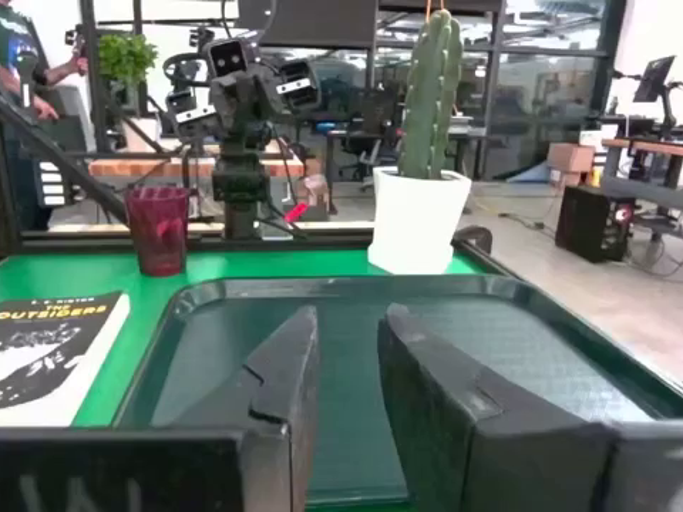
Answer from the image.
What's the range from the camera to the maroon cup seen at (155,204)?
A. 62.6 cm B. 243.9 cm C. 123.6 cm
A. 62.6 cm
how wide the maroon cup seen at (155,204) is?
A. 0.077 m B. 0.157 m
A. 0.077 m
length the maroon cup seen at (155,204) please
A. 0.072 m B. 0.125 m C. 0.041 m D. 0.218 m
B. 0.125 m
